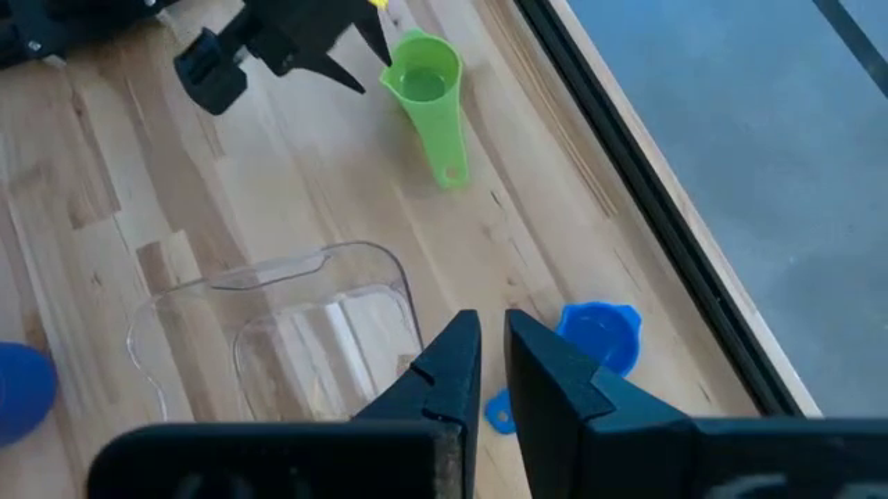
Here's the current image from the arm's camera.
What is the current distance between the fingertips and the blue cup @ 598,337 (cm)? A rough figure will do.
~26 centimeters

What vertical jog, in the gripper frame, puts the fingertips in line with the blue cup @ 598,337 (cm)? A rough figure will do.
13 centimeters down

